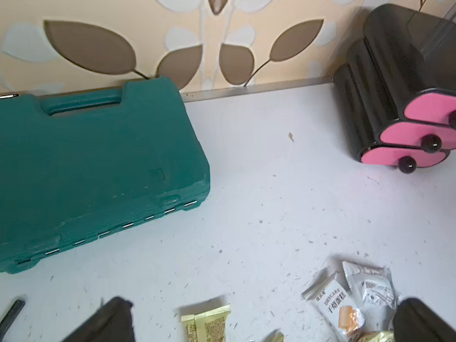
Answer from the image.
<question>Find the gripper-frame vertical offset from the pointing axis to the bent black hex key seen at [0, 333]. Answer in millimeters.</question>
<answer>down: 171 millimeters</answer>
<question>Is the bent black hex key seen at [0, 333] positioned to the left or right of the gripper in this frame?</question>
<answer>left</answer>
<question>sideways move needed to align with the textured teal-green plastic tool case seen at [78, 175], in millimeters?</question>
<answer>left: 209 millimeters</answer>
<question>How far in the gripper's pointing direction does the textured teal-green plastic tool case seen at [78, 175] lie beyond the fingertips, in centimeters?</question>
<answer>20.2 centimeters</answer>
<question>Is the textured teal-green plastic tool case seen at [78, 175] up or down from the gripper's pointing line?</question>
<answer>down</answer>
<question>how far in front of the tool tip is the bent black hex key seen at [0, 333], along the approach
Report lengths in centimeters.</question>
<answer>9.9 centimeters</answer>
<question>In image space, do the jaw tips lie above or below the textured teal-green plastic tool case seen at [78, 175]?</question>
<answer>below</answer>
